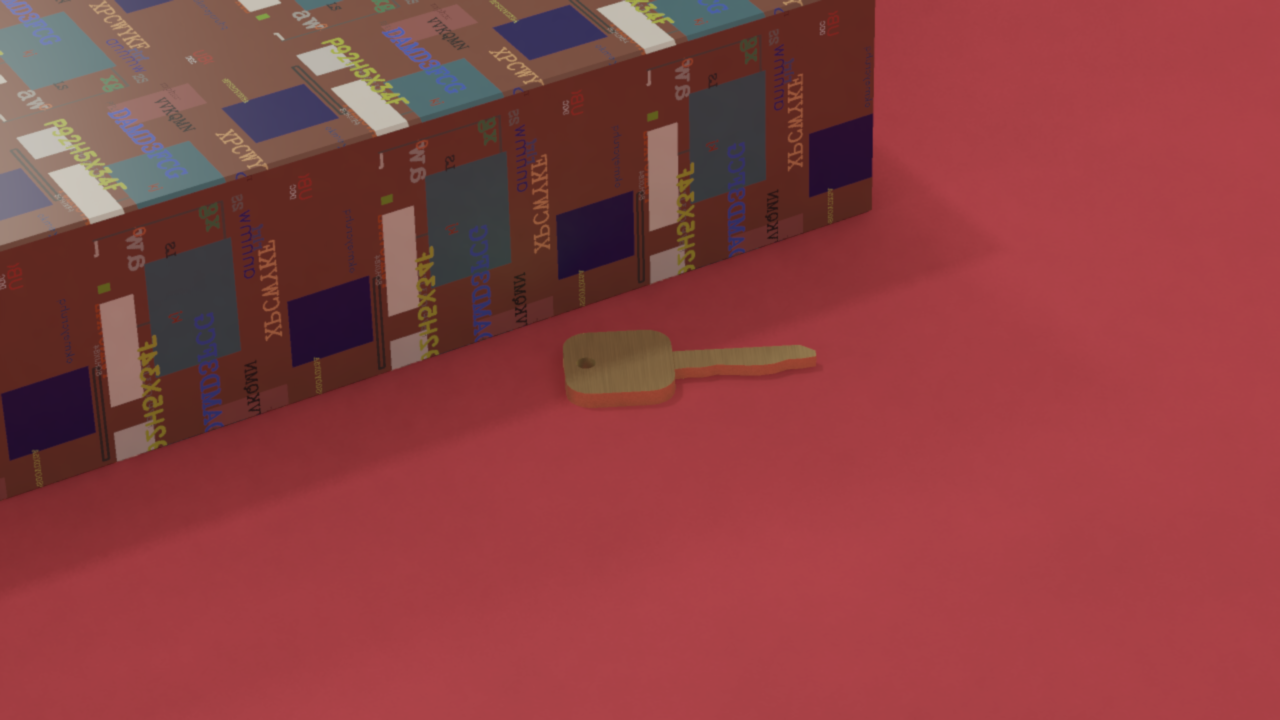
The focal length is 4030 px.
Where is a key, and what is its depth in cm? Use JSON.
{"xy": [657, 367], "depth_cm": 82.3}
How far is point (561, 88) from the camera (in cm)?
81.6
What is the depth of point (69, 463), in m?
0.798
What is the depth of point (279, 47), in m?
0.826
